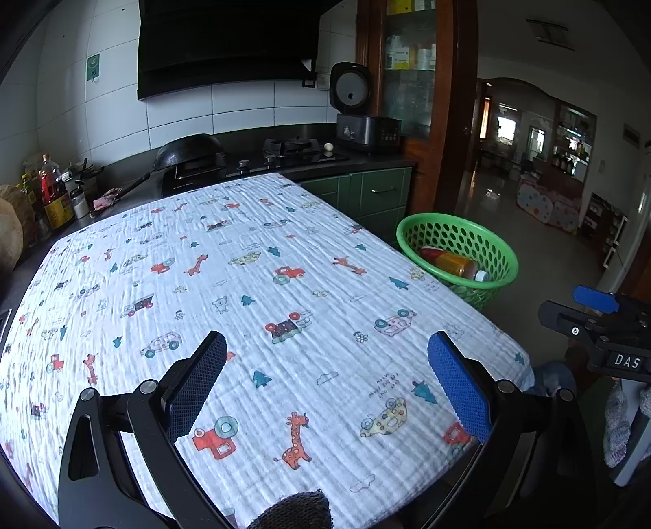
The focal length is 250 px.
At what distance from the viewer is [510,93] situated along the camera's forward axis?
10.474ft

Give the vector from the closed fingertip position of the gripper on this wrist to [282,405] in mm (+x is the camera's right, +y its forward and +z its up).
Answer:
(-38, 58, -87)

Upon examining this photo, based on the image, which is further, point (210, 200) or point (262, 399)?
point (210, 200)

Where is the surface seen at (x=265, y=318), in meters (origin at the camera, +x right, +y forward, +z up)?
(-0.069, 0.270, -0.063)

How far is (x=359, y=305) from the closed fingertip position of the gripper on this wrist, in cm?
16.7

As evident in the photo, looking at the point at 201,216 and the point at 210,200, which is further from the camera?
the point at 210,200

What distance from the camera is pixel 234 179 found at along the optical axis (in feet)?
2.478

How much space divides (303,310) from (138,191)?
86.9cm

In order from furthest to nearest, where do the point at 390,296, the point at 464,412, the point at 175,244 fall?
the point at 175,244 → the point at 390,296 → the point at 464,412

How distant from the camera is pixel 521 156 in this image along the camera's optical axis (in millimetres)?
3703

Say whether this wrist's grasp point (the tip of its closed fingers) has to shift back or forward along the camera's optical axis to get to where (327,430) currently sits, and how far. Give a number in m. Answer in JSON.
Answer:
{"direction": "forward", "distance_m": 0.041}

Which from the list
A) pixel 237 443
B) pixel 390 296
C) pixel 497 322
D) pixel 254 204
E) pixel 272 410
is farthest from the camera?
pixel 497 322

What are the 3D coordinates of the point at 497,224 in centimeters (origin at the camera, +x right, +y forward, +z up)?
(196.8, 241.2, 44.9)

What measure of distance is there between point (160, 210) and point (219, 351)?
0.592 m

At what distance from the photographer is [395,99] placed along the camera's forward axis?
116.0 centimetres

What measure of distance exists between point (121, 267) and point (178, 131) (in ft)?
3.050

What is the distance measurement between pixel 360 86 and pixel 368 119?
351 mm

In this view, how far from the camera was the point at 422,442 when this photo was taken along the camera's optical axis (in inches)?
6.20

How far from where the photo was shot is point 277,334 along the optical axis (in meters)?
0.254

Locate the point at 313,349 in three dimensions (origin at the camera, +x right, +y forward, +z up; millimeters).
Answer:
(-15, 240, -87)

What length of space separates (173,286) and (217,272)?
2.73 inches

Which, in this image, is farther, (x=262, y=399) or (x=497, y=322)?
(x=497, y=322)

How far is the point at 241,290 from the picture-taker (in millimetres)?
307

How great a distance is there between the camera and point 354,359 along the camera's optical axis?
0.231 metres

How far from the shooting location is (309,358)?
0.757ft

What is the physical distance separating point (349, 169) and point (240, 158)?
19.10 inches

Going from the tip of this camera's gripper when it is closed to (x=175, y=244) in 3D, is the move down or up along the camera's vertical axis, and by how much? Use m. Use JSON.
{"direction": "up", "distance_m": 0.067}
